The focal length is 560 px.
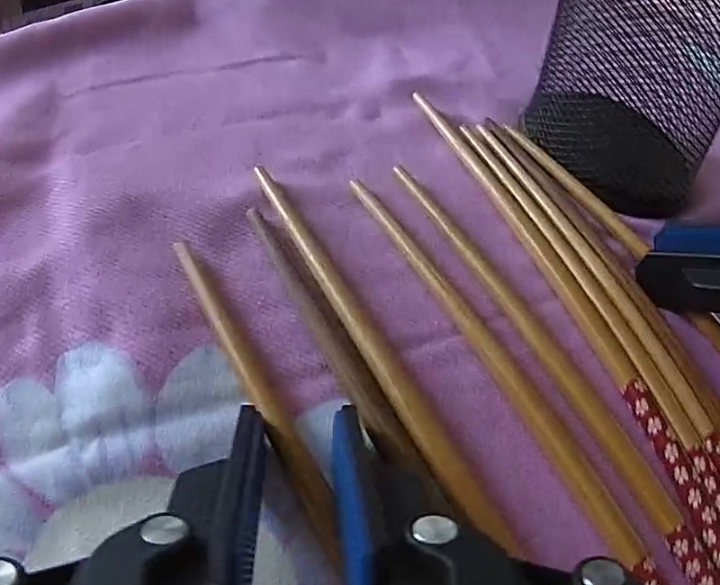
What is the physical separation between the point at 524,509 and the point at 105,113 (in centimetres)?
20.2

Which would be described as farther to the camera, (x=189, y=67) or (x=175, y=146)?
(x=189, y=67)

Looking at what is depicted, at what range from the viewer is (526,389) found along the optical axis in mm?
137

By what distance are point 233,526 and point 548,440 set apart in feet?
0.268

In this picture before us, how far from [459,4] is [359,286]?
0.214m

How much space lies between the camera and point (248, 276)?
0.153m

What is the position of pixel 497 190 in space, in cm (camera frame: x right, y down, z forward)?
(4.8, -3.5, 18.7)

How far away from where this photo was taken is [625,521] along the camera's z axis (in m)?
0.115

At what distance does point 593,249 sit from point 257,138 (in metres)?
0.124

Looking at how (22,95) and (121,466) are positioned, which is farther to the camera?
(22,95)

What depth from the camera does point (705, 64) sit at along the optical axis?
14.4 cm

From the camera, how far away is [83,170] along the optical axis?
17.4cm

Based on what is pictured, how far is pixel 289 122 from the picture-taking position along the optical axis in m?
0.202

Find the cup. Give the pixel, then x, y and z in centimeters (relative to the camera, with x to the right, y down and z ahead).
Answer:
[639, 64], at (9.4, -7.4, 15.6)

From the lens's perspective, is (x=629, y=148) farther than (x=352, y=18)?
No

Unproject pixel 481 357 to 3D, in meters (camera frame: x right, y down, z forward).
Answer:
(0.032, 0.017, 0.144)

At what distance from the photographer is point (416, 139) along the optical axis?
8.04 inches

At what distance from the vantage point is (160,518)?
0.077 m
